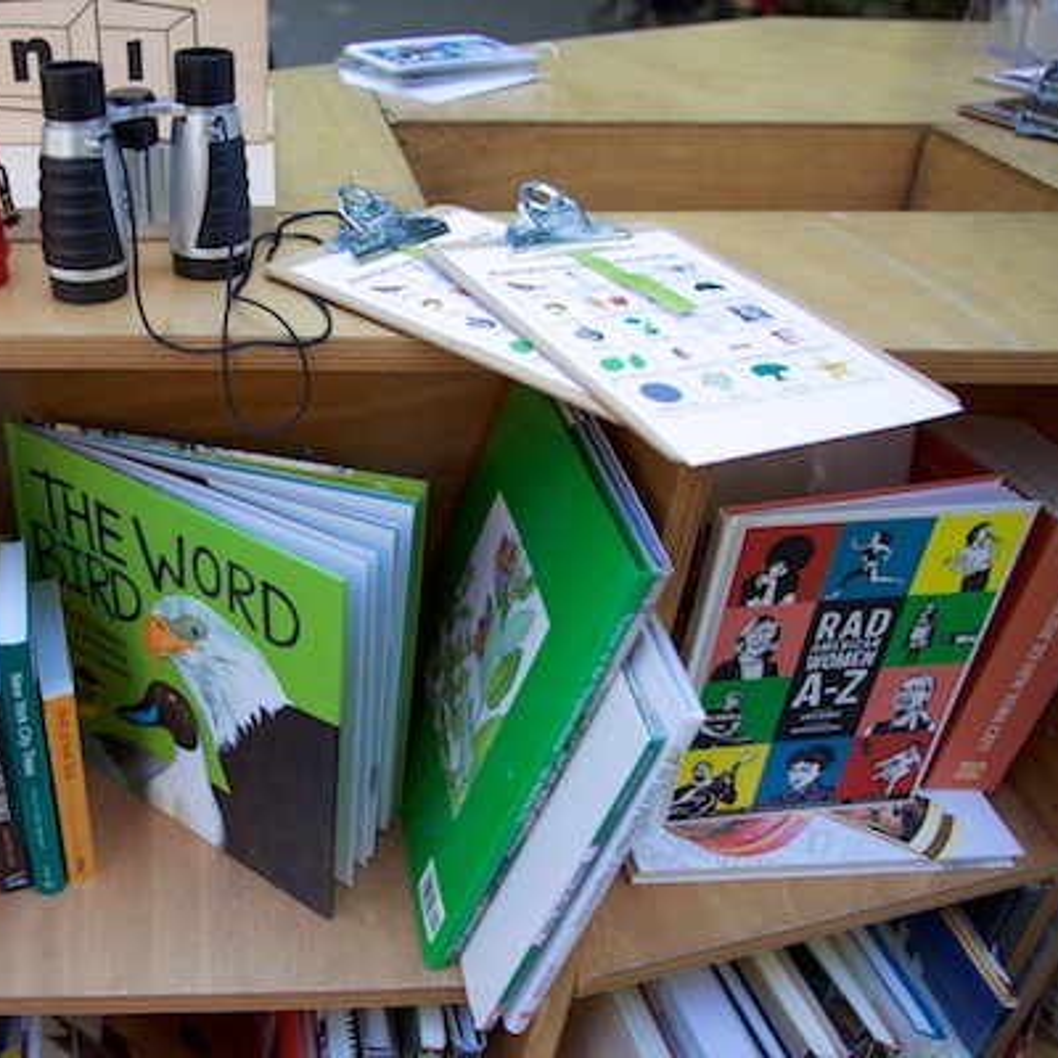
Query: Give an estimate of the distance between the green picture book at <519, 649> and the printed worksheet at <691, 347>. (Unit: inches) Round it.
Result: 7 inches
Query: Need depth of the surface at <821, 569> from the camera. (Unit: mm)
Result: 878 millimeters
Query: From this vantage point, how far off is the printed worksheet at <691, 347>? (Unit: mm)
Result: 771 millimeters
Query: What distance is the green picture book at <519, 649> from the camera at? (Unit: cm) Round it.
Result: 87 centimeters
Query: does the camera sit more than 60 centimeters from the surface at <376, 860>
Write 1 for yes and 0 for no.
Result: 1
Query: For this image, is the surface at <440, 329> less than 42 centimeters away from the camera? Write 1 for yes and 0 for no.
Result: 0
